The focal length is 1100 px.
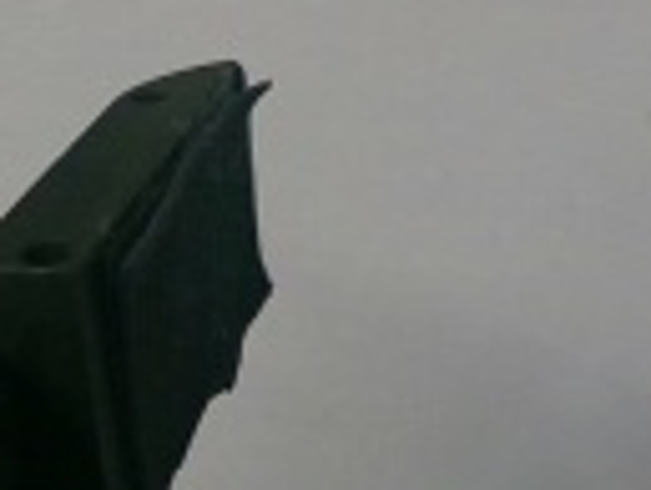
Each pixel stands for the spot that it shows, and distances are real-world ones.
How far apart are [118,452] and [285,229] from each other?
107mm

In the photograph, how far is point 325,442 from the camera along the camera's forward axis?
0.512 feet

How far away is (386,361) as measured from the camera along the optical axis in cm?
16.1

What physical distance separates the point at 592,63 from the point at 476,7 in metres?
0.029

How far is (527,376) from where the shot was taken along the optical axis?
0.153 meters

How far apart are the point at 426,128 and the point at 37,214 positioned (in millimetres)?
117

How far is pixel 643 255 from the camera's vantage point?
6.26 inches

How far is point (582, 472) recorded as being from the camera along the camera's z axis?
0.142 meters

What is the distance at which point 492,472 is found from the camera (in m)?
0.146

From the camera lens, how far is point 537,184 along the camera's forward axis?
6.83 inches

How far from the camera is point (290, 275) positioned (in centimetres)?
17.7

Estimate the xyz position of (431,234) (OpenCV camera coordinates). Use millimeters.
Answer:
(17, -2, 173)

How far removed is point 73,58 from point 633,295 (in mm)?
129

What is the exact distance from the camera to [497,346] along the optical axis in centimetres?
15.7

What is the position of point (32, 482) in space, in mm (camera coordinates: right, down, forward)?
(-18, 15, 78)

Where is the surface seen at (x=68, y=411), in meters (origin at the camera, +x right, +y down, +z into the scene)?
(-0.016, 0.010, 0.075)

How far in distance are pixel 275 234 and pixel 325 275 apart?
13 mm

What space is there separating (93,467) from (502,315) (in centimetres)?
9.3
